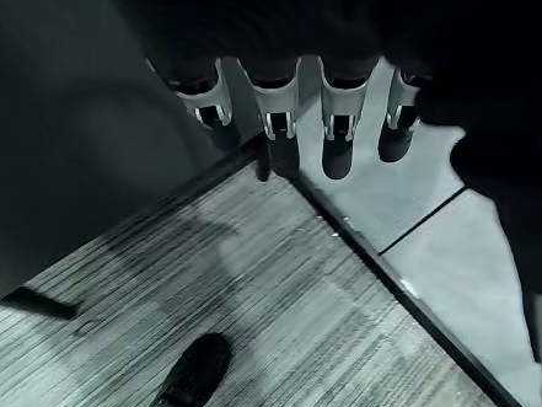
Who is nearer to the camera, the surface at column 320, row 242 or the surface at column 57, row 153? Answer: surface at column 57, row 153
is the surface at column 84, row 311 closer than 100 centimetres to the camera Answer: yes
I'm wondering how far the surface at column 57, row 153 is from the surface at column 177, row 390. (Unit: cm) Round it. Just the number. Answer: 41
